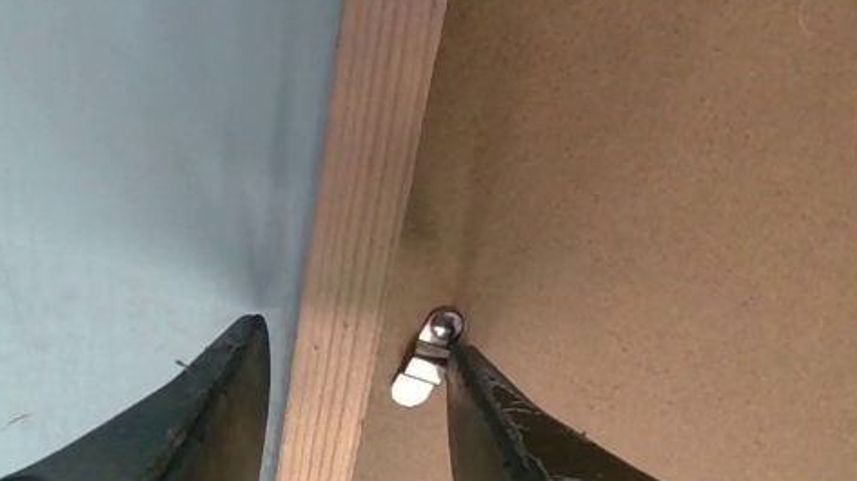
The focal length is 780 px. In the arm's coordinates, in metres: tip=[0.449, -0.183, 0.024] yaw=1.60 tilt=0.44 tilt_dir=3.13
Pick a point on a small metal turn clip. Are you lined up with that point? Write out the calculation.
Small metal turn clip: pixel (425, 369)
Going straight down, the gripper lands at: (353, 362)
Gap right in the picture ~ 0.014 m
Gap up in the picture ~ -0.004 m
Picture right, in the arm's axes = (cos(yaw), sin(yaw)) = (cos(1.60), sin(1.60)) = (-0.029, 1.000)
Picture up, in the arm's axes = (-sin(yaw), cos(yaw)) = (-1.000, -0.029)
Move = gap right * picture right + gap up * picture up = 0.014 * (-0.029, 1.000) + (-0.004) * (-1.000, -0.029) = (0.004, 0.014) m
Goal = tip + move = (0.449, -0.183) + (0.004, 0.014) = (0.453, -0.169) m
Distance to move = sqrt(0.004**2 + 0.014**2) = 0.015 m
Lined up (within 0.02 m)? 0.015 < 0.02, so yes
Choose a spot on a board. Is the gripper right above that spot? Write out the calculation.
Board: pixel (770, 140)
Going straight down, the gripper lands at: (353, 362)
Gap right in the picture ~ 0.073 m
Gap up in the picture ~ 0.043 m
Picture right, in the arm's axes = (cos(yaw), sin(yaw)) = (cos(1.60), sin(1.60)) = (-0.029, 1.000)
Picture up, in the arm's axes = (-sin(yaw), cos(yaw)) = (-1.000, -0.029)
Move = gap right * picture right + gap up * picture up = 0.073 * (-0.029, 1.000) + 0.043 * (-1.000, -0.029) = (-0.045, 0.072) m
Goal = tip + move = (0.449, -0.183) + (-0.045, 0.072) = (0.404, -0.111) m
Distance to move = sqrt((-0.045)**2 + 0.072**2) = 0.085 m
Lined up (within 0.02 m)? 0.085 >= 0.02, so no
